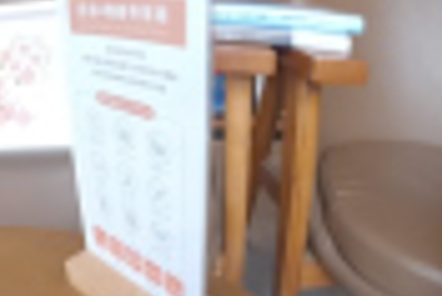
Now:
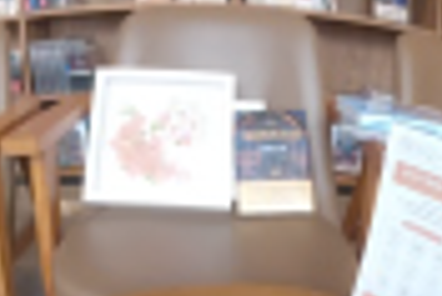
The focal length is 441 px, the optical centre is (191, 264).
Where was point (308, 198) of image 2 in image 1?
hidden
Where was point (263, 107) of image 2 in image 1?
hidden
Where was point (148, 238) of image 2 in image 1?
out of view
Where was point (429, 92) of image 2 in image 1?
out of view
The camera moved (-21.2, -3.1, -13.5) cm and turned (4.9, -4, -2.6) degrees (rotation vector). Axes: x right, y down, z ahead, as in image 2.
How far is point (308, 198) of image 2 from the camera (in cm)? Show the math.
Same point in image 1: hidden, so can't triangulate
Estimated depth ≈ 83.2 cm
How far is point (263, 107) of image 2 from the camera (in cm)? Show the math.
Same point in image 1: hidden, so can't triangulate
Estimated depth ≈ 87.3 cm
